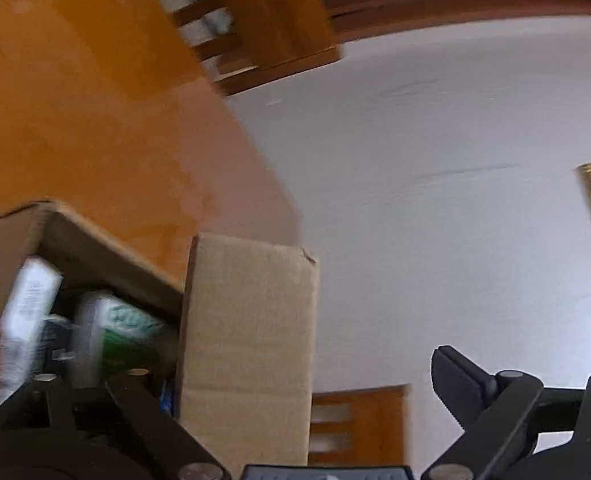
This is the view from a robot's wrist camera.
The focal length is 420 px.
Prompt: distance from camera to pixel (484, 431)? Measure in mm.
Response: 65 mm.

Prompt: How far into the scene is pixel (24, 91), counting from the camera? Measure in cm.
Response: It's 25.4 cm away.

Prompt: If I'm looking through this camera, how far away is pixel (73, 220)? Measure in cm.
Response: About 16.7 cm from the camera.

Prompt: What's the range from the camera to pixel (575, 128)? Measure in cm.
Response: Around 130.2 cm.

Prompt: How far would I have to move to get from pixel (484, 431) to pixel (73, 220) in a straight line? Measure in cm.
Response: I get 17.1 cm.

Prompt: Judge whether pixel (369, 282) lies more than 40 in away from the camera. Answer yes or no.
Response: yes

